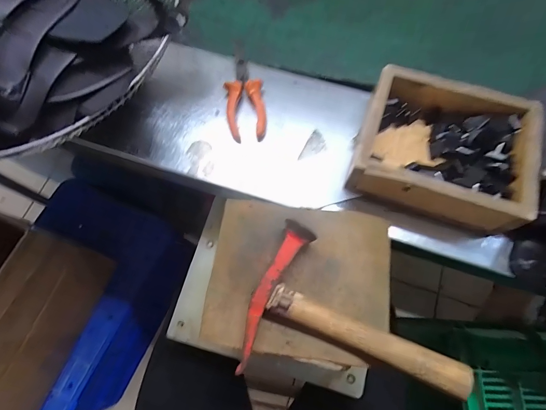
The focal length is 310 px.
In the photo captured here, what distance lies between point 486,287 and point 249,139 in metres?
1.114

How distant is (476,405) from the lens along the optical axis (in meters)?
0.495

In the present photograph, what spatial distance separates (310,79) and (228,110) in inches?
5.31

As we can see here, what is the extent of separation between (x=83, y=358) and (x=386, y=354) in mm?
793

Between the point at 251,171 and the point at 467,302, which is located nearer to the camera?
the point at 251,171

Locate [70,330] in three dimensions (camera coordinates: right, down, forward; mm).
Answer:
(-492, 304, 741)

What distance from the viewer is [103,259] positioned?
798 mm

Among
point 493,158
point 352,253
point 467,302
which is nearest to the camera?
point 352,253

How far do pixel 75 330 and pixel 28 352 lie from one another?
0.139 metres

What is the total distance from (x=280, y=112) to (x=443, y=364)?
338 millimetres

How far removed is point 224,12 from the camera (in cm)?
51.9

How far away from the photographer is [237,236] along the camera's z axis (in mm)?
336

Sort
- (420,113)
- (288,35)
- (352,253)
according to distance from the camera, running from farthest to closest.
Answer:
(288,35), (420,113), (352,253)

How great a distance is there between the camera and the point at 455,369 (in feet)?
0.920

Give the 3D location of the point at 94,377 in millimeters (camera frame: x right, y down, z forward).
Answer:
(-462, 443, 788)

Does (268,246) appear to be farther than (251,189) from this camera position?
No

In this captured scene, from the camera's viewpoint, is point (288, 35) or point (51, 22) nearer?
point (51, 22)

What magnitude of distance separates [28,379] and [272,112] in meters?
0.751

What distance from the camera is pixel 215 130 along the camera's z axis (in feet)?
1.393

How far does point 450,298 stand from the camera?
1.130 m

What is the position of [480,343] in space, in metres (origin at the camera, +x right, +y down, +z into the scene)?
(0.353, 0.236, 0.540)

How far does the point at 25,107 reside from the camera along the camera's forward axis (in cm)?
34.4

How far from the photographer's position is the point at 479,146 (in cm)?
37.3
